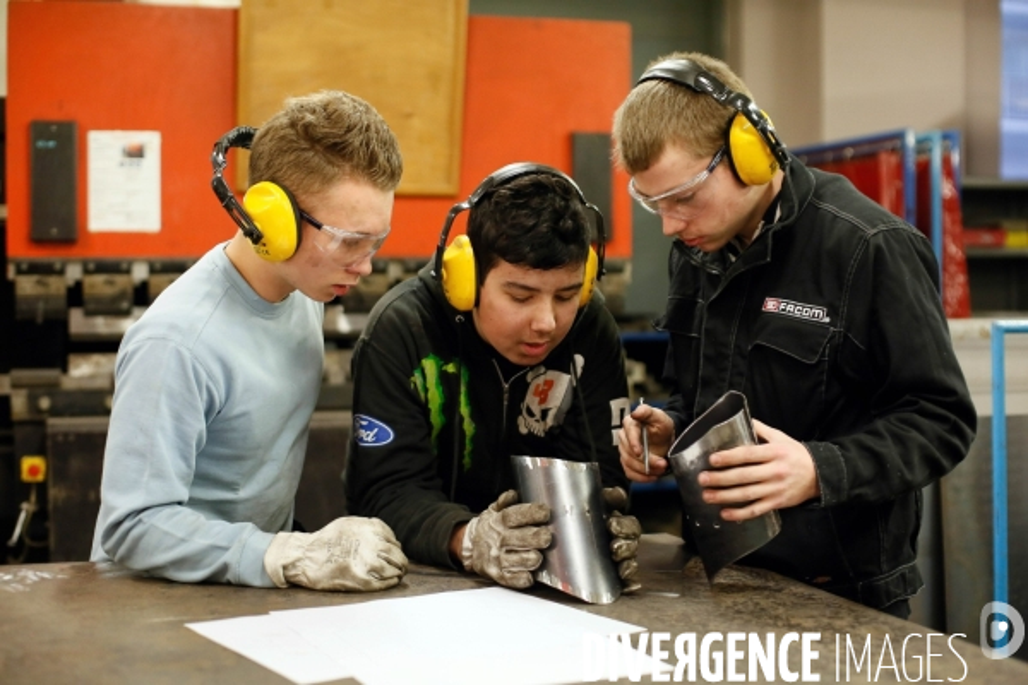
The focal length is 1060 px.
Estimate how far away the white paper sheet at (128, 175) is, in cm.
360.2
